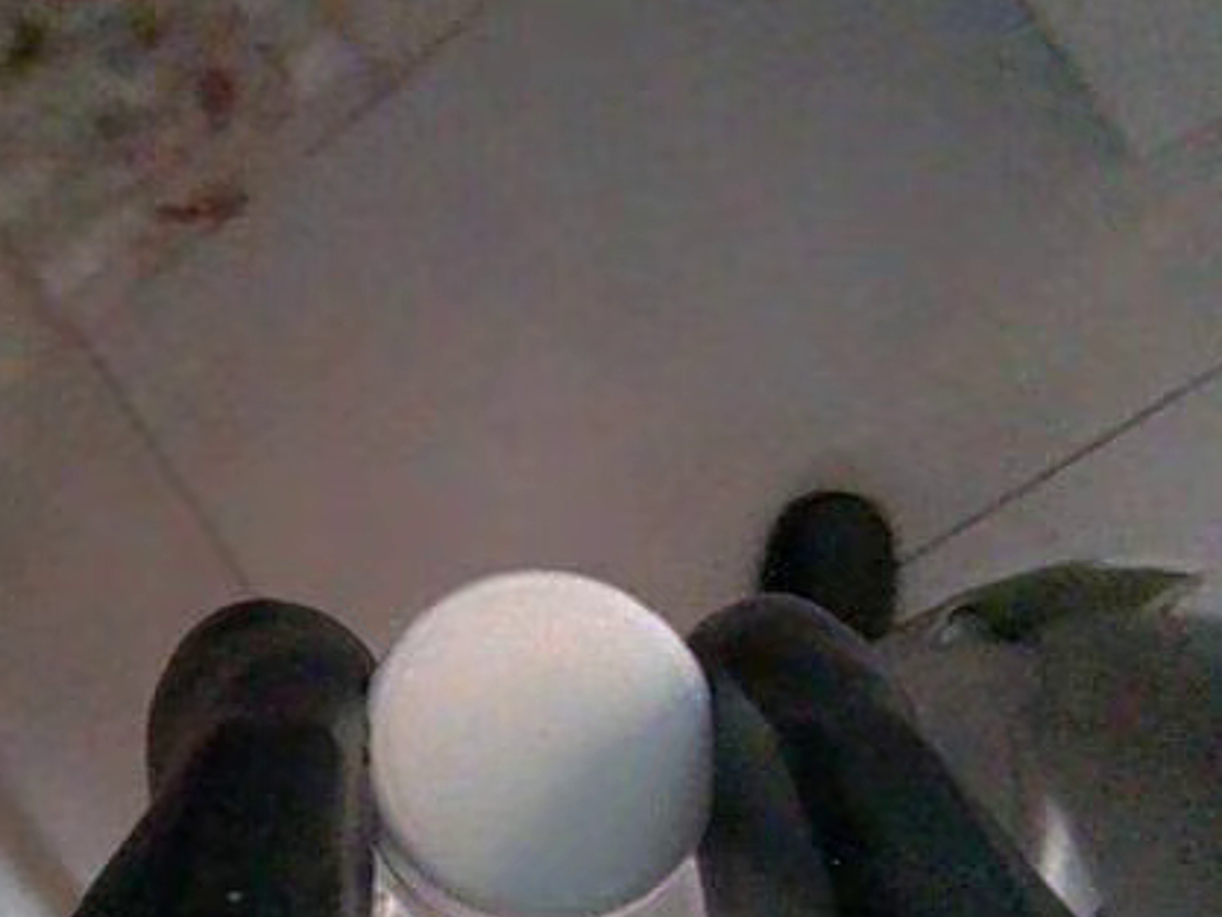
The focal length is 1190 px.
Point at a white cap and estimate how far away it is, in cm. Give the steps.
Position in the image: (537, 707)
Edges: (373, 747), (710, 747)
Size in pixels = 710 - 373 = 337 px
True size ≈ 2.5 cm
Distance from the camera = focal length × true size / size in pixels = 1190 × 2.5 / 337 = 8.8 cm
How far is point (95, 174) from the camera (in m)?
0.692
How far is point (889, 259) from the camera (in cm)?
62.4
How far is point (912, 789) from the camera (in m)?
0.070
